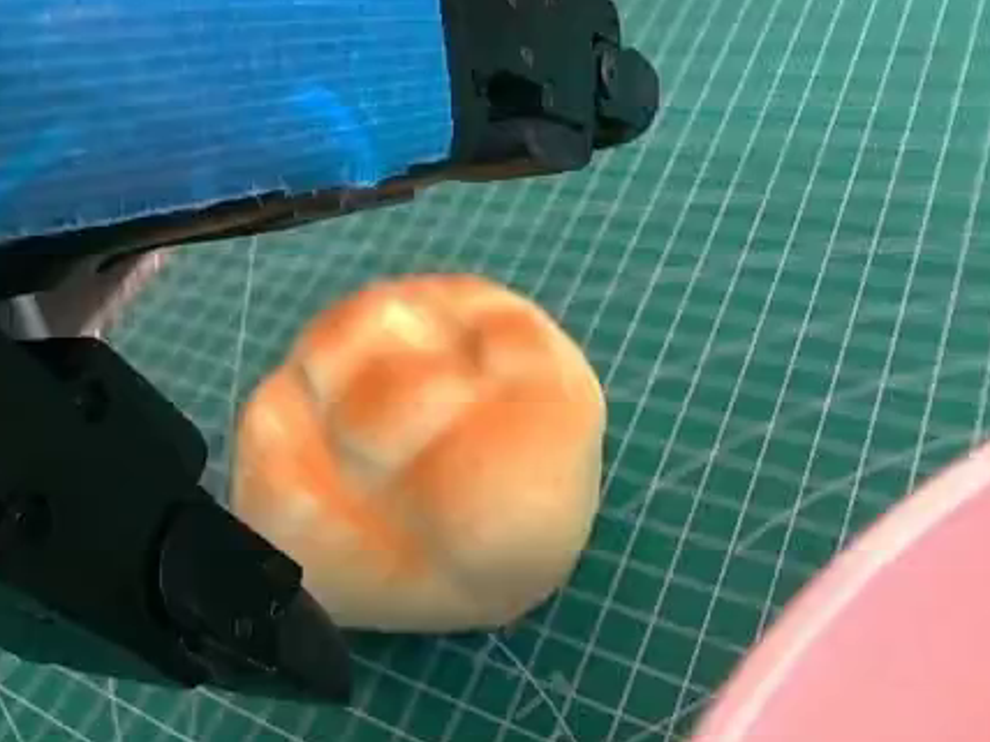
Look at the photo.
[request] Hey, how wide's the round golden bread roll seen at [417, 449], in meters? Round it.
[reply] It measures about 0.08 meters.
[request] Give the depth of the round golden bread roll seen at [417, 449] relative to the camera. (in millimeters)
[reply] About 166 millimeters from the camera.
